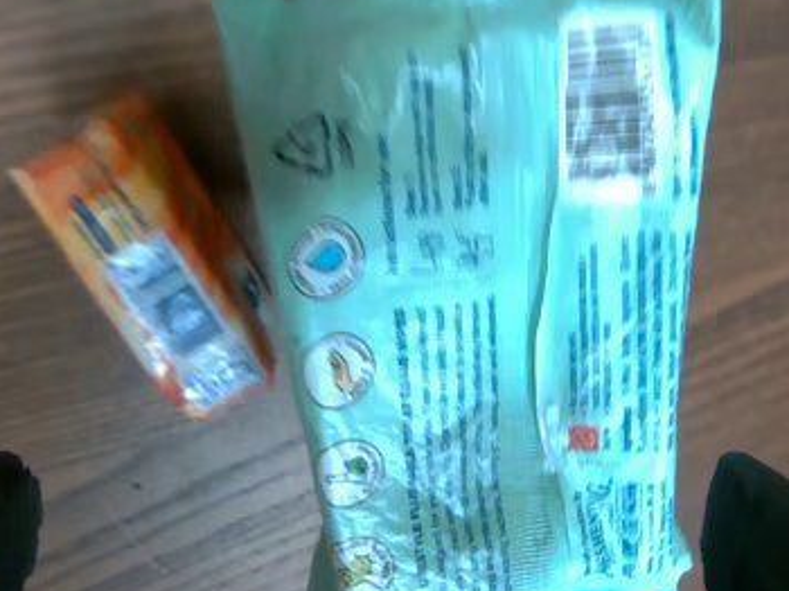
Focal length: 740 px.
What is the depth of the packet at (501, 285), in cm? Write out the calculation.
Actual size ≈ 6.6 cm
Endpoints: (283, 313), (690, 261)
Apparent size = √((690 - 283)² + (313 - 261)²) = 410 px
Depth = focal length · actual size / apparent size = 740 · 6.6 / 410 = 11.9 cm
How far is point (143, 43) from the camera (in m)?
0.197
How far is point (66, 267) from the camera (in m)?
0.213
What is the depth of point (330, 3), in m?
0.114
